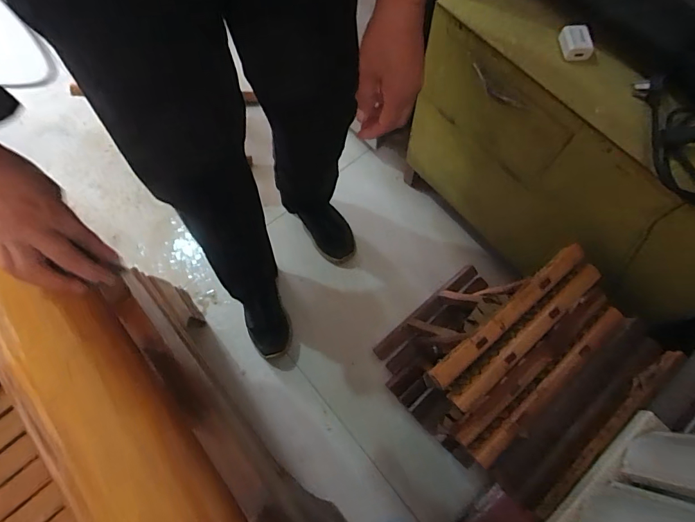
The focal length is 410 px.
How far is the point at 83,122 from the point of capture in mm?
1228

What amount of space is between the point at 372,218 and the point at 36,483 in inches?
32.90

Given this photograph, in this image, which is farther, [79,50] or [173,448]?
[79,50]

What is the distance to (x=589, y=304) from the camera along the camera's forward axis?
63.0cm

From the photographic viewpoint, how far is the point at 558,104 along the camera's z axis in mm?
579

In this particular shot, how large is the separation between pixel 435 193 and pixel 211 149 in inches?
23.54

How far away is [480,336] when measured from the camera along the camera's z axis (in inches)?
23.59

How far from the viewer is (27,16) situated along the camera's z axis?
1.349 feet

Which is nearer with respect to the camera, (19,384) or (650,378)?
(19,384)

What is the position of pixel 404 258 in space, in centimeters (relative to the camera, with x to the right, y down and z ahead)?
(15.1, -0.8, 106.8)

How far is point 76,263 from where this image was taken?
41.8cm

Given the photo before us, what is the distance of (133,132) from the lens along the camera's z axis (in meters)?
0.511

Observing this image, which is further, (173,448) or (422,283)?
(422,283)

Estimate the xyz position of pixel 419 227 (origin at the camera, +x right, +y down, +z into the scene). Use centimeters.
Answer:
(19.7, -9.2, 110.6)

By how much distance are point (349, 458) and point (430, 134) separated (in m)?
0.726

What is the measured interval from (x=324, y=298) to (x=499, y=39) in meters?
0.688

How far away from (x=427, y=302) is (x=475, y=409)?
1.367 ft

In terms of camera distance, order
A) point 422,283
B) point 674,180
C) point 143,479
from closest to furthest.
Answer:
point 143,479 → point 674,180 → point 422,283

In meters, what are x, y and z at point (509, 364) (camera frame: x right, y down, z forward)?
(0.239, 0.153, 0.599)

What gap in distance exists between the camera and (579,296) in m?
0.633

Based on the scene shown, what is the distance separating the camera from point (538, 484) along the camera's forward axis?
546 millimetres

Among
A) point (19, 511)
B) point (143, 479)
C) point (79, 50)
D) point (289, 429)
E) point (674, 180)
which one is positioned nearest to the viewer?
point (143, 479)

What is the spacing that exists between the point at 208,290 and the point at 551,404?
31.39 inches
